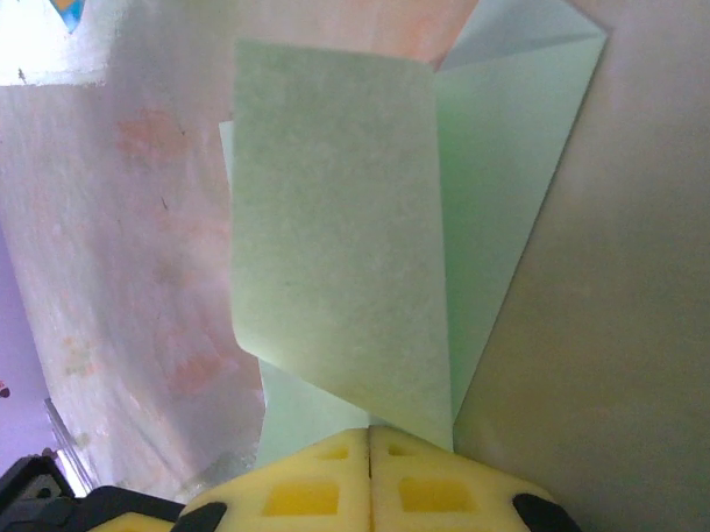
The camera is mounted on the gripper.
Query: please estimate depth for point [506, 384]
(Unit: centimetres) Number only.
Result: 6.8
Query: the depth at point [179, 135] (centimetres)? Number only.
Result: 12.8
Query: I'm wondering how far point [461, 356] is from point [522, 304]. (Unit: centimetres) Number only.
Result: 1.5
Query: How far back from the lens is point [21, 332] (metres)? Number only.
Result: 0.594
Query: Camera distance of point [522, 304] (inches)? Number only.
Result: 2.5
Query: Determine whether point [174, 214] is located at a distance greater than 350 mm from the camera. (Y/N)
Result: N
